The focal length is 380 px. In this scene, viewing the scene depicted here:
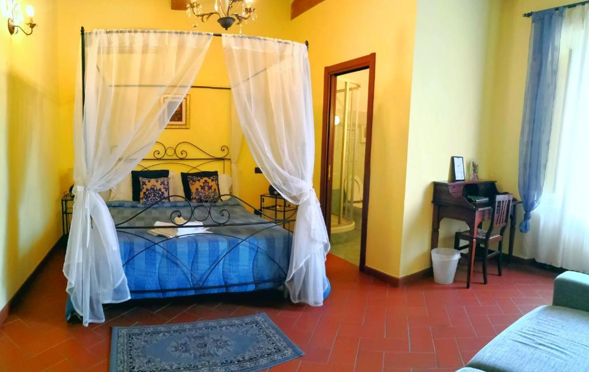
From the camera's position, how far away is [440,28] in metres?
3.49

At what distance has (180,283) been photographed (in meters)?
2.82

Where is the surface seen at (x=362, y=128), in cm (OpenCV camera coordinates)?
(100, -84, 567)

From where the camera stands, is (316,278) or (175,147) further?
(175,147)

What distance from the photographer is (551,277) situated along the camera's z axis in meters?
3.72

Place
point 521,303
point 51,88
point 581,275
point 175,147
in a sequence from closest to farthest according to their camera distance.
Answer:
point 581,275 → point 521,303 → point 51,88 → point 175,147

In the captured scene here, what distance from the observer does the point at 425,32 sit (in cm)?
335

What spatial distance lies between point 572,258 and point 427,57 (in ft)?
7.79

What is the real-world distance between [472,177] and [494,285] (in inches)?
43.7

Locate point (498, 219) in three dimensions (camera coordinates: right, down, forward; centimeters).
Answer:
(191, 31, 360)

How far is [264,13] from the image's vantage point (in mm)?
5137

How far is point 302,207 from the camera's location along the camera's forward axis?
2.94 metres

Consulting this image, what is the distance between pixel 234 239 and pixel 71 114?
116 inches

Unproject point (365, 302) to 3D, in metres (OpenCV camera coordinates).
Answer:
(0.57, 0.94, 3.10)

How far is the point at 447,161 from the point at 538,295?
1405 millimetres

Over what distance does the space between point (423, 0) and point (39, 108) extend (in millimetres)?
3554

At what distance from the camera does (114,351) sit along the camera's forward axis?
2252 mm

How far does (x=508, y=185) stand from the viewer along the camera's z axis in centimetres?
416

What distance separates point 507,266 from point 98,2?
5.47m

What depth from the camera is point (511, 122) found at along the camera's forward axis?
409cm

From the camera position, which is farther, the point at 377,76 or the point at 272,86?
the point at 377,76

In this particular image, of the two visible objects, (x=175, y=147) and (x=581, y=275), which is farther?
(x=175, y=147)

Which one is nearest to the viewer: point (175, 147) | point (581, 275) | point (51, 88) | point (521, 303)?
point (581, 275)
